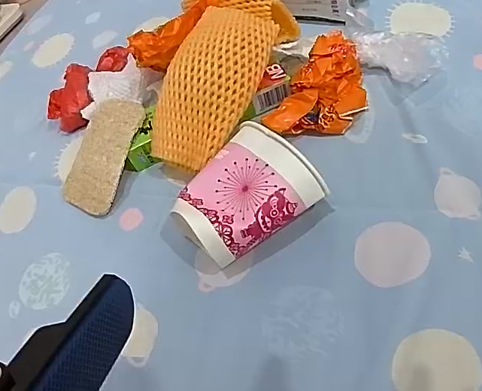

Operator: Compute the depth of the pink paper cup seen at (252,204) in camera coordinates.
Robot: approximately 28.5cm
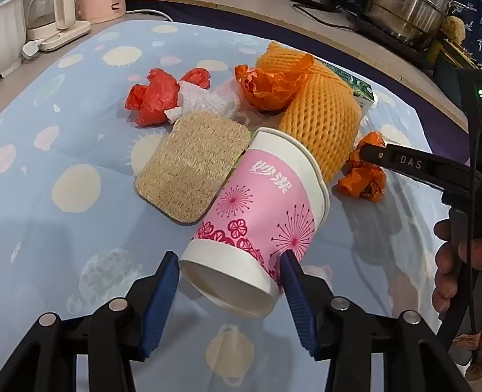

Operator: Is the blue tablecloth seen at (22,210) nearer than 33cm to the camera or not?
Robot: yes
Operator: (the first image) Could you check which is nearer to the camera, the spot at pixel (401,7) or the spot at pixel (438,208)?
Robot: the spot at pixel (438,208)
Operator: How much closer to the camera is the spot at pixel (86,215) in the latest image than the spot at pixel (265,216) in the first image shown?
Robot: 10.1cm
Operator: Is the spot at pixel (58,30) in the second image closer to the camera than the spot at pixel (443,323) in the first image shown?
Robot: no
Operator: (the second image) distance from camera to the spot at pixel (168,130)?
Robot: approximately 24.2cm
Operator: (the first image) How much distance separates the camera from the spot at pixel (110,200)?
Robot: approximately 35.7cm
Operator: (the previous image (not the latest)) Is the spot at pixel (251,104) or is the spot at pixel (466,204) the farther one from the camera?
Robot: the spot at pixel (251,104)
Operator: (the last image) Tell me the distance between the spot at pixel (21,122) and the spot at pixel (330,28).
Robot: approximately 69.5cm
